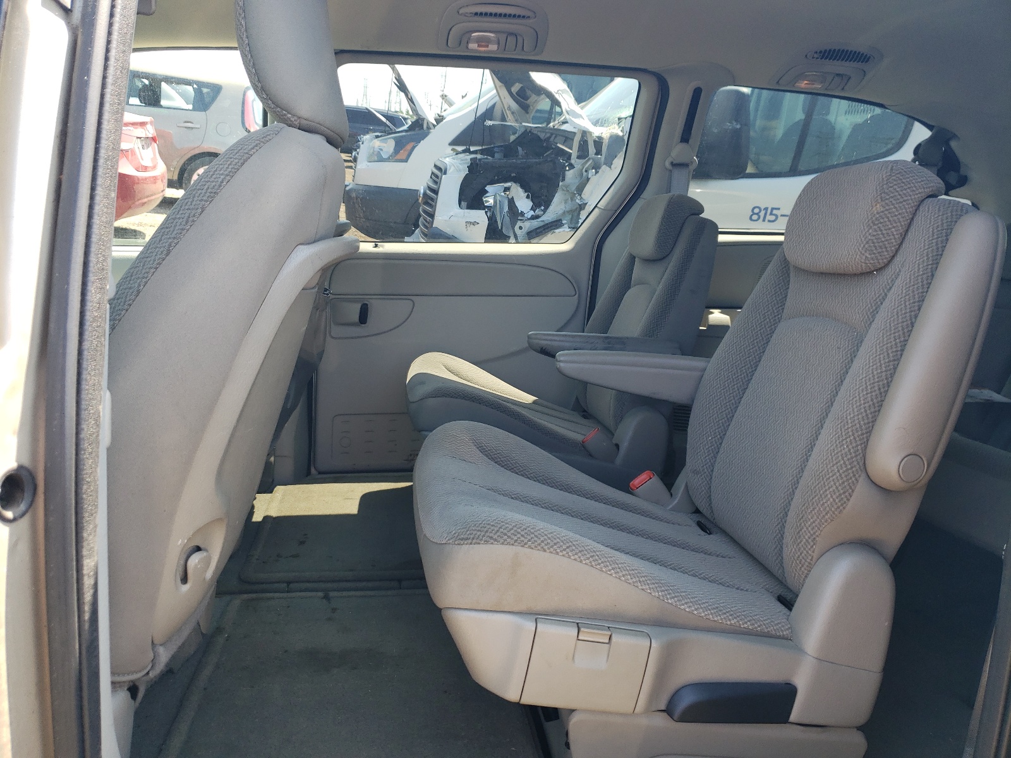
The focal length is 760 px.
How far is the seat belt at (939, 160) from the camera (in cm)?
226.6
